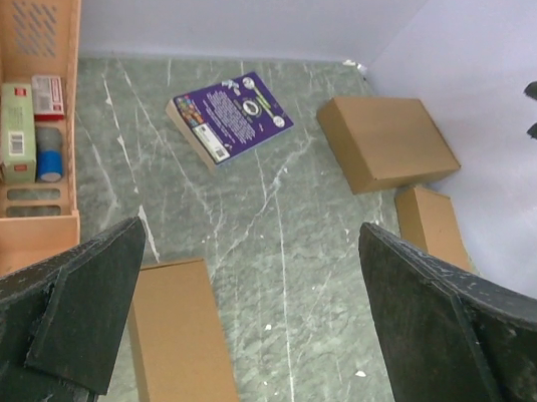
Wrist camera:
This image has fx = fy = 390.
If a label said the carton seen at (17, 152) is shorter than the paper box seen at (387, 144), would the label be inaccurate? No
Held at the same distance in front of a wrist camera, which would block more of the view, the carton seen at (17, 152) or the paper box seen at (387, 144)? The paper box
